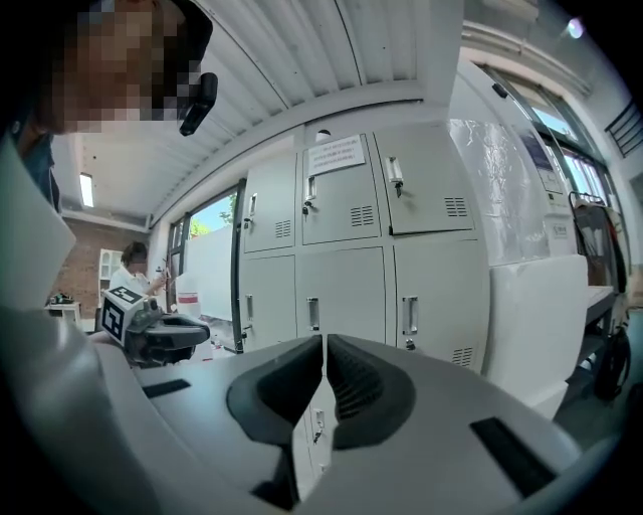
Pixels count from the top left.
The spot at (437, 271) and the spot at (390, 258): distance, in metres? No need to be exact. 0.14 m.
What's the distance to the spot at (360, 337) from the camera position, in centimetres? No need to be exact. 42 cm.
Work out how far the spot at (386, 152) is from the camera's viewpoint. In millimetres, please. 450 mm.
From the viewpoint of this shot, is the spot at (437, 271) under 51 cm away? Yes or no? Yes.
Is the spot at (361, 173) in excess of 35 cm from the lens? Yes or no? Yes.
